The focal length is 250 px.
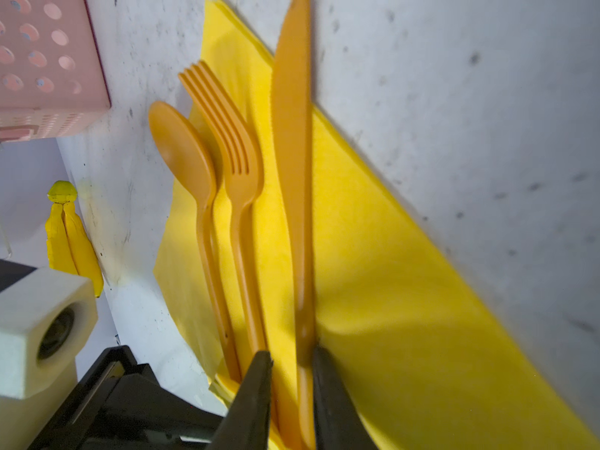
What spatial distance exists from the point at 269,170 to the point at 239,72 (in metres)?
0.034

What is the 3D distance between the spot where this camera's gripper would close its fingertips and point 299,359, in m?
0.006

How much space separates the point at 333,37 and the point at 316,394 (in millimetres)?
93

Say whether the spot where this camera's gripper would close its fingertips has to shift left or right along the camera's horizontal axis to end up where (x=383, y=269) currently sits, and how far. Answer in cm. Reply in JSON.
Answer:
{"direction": "right", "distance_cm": 2.9}

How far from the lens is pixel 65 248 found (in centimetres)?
46.6

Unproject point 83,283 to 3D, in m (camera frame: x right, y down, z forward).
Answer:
(-0.087, 0.022, 0.097)

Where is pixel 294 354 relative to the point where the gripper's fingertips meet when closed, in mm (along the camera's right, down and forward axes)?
(3, 2, 10)

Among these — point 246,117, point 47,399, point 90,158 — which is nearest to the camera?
point 246,117

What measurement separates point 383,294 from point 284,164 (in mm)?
46

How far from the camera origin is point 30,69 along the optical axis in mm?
156

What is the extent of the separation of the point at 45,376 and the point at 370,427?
115 millimetres

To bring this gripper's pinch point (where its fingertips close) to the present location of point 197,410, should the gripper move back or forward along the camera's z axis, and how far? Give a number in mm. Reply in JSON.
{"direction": "forward", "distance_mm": 35}

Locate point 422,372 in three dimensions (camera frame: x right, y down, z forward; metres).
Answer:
(0.033, 0.037, 0.071)

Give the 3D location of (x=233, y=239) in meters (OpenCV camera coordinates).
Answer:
(-0.028, 0.005, 0.105)

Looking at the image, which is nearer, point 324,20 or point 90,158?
point 324,20

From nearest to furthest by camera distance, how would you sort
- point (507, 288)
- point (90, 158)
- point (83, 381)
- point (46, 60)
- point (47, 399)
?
point (507, 288) < point (47, 399) < point (83, 381) < point (46, 60) < point (90, 158)

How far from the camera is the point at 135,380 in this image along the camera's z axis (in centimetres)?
13.6

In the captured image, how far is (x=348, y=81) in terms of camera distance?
0.066 m

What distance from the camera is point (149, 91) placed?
145mm

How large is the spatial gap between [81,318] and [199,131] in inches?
3.48

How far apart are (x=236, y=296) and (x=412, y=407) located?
8.3 cm

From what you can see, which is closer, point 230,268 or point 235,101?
point 235,101

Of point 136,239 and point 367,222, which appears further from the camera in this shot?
point 136,239

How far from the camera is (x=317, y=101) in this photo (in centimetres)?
7.3

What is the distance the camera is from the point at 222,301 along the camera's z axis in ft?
0.440

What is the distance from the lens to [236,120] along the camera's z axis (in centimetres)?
8.6

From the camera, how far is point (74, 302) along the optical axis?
94mm
